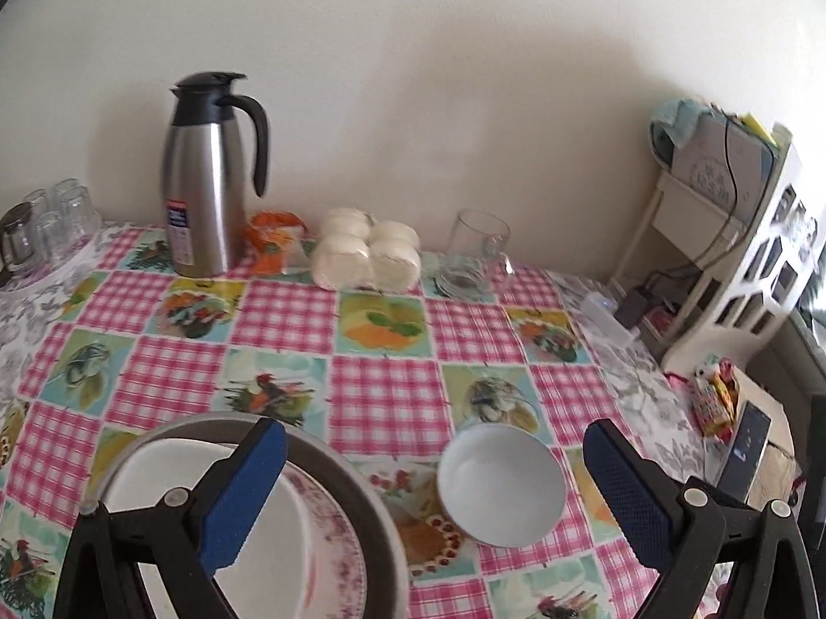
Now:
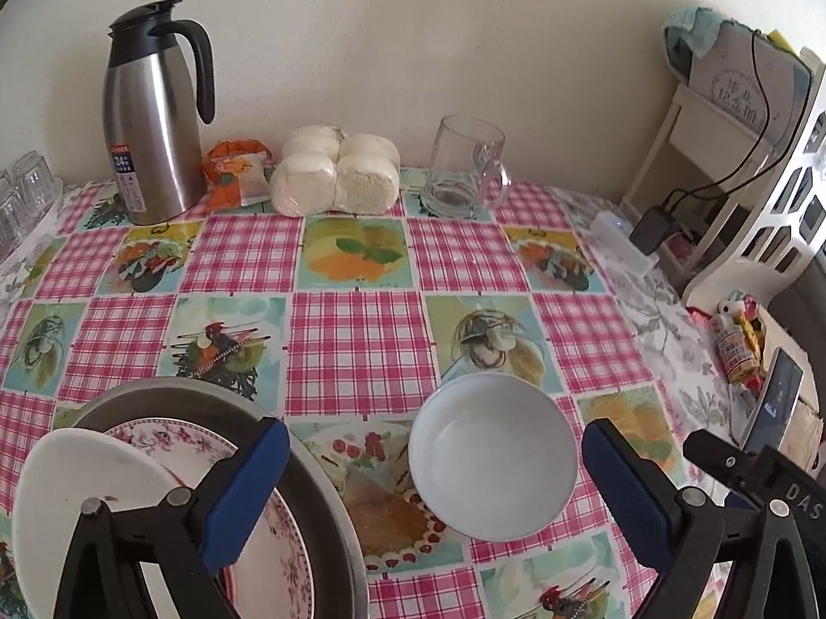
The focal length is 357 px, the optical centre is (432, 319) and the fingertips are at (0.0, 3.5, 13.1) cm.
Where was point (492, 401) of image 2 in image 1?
[500, 445]
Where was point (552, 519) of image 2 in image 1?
[546, 539]
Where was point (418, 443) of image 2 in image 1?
[444, 471]
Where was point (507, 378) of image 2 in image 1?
[511, 428]
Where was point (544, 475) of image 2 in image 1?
[540, 504]
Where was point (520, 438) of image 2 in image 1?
[521, 476]
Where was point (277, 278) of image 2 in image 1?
[318, 342]
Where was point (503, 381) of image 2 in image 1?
[508, 431]
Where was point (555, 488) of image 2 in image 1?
[550, 514]
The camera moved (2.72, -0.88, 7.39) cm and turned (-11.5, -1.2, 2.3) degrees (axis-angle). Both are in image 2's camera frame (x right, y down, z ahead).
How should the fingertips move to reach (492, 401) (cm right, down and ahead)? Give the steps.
In image 1: (500, 445)
Lens distortion: too large to triangulate
Depth: about 24.6 cm
Right of the camera: about 4.2 cm
Down from the camera: about 5.8 cm
From the fingertips = (right, down, depth) - fingertips = (4.2, 5.8, 24.6) - (0.0, 3.5, 13.1) = (4.2, 2.3, 11.5) cm
Between the fingers? no
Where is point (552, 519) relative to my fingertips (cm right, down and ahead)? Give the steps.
In image 1: (546, 539)
Lens distortion: too large to triangulate
Depth: about 18.5 cm
Right of the camera: about 7.3 cm
Down from the camera: about 12.2 cm
From the fingertips = (right, down, depth) - fingertips = (7.3, 12.2, 18.5) - (0.0, 3.5, 13.1) = (7.3, 8.7, 5.4) cm
Between the fingers? no
